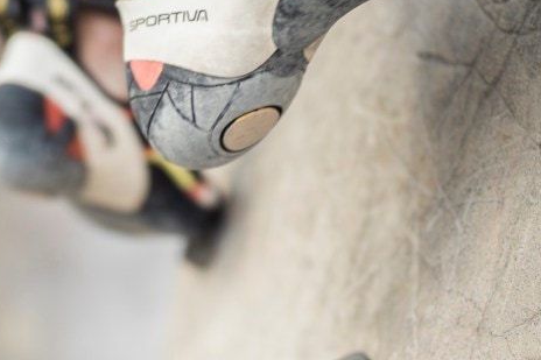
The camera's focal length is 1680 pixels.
### The climbing shoe near (x=76, y=131) and the shoe heel near (x=213, y=108): which is further from the camera?
climbing shoe

